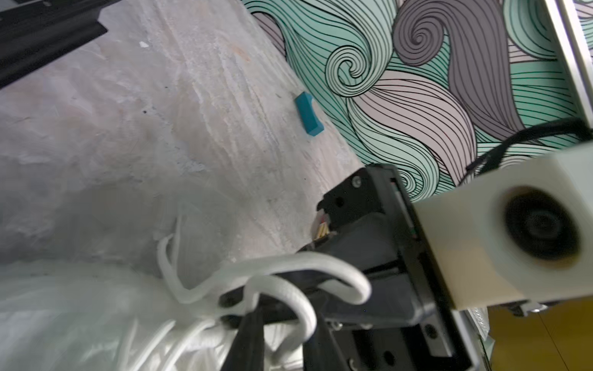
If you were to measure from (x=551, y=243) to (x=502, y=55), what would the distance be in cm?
64.4

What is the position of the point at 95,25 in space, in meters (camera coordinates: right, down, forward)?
(-0.179, -0.133, 0.215)

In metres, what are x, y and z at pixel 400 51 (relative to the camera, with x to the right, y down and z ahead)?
(0.226, -0.276, 0.571)

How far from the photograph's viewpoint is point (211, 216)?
23.5 cm

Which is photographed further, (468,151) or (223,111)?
(468,151)

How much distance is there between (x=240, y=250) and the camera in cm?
24.6

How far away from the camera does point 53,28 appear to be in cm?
15.9

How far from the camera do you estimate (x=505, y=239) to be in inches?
3.39

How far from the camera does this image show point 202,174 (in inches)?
9.72

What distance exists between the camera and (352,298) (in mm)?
109

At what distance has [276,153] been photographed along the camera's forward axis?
364mm

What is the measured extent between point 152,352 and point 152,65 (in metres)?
0.244

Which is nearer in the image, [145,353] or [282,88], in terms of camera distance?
[145,353]

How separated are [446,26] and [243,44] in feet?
1.364

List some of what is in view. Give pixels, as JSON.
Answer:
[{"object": "white lace", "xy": [290, 263]}]

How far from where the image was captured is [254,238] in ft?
0.876

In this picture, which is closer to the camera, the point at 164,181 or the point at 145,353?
the point at 145,353

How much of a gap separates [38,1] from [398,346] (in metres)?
0.278
